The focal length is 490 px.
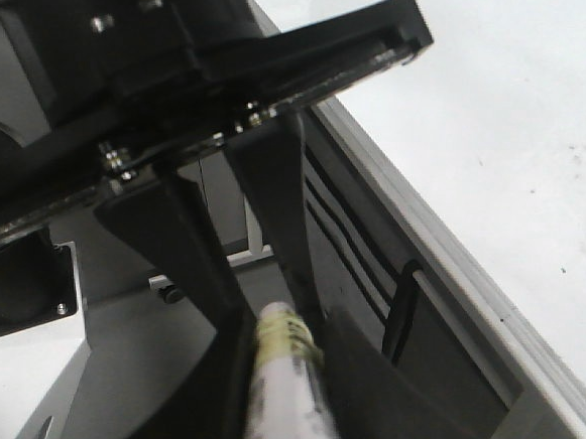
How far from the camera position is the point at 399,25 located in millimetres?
154

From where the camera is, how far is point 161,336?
1.397 metres

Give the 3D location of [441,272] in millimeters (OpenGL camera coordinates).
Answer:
(98, -35, -330)

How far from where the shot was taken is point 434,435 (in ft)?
0.219

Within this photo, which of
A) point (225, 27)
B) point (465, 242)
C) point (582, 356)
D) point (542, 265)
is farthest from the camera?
point (465, 242)

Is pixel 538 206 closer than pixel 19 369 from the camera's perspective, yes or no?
Yes

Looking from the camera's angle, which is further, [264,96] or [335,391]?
[264,96]

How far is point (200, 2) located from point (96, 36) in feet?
0.093

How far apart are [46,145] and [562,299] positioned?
0.264 m

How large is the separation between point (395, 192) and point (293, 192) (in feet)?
0.789

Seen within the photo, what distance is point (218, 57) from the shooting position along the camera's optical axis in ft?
0.424

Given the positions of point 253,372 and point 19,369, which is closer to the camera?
point 253,372

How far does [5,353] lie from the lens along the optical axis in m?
0.393

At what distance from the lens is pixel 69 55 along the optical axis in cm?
12.3

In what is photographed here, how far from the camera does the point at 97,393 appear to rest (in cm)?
130.9

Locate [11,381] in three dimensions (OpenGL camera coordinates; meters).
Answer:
(-0.216, -0.124, -0.383)

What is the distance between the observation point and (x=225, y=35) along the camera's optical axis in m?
0.128

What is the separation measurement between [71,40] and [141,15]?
2.3cm

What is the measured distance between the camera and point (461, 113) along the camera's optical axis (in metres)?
0.358

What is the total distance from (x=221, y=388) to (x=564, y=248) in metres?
0.262

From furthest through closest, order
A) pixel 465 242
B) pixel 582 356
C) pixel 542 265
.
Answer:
pixel 465 242 → pixel 542 265 → pixel 582 356

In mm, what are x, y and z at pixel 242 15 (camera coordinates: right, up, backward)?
(-14, 55, -134)

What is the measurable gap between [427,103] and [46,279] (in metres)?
0.334
